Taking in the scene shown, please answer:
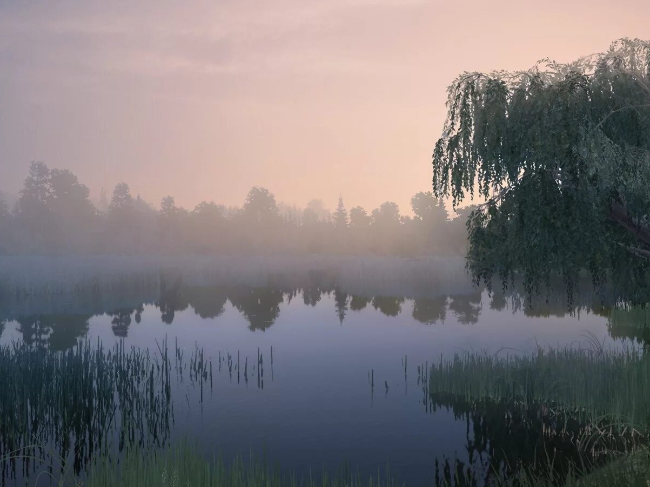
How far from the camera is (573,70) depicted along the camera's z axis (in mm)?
17576

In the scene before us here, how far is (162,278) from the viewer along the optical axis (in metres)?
62.1

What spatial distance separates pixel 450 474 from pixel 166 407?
6767 millimetres

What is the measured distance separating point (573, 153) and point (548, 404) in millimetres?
6232

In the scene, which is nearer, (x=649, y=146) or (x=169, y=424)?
(x=169, y=424)

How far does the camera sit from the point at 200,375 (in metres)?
18.5

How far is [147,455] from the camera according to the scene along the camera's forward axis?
970 centimetres

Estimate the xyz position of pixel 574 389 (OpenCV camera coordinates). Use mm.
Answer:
(5699, 3350, 14789)

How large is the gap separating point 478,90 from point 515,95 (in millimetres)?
984

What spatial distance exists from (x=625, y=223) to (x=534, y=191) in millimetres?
4401

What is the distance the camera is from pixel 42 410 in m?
13.3

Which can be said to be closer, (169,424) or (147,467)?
(147,467)

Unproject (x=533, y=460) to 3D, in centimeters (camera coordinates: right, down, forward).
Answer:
(395, 414, 1224)

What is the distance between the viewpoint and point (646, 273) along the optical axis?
797 inches

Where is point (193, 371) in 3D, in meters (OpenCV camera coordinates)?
(-3.96, 3.86, 18.73)

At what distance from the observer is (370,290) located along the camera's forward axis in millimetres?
50672

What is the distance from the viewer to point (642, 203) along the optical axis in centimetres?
1809

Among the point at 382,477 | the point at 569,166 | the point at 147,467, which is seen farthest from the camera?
the point at 569,166

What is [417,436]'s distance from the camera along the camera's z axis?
44.8 ft

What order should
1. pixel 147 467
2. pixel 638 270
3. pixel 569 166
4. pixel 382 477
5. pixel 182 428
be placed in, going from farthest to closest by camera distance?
pixel 638 270 > pixel 569 166 > pixel 182 428 > pixel 382 477 > pixel 147 467

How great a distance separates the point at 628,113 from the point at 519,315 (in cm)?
2038

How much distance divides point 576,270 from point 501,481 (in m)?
9.12

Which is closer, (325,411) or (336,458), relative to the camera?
(336,458)
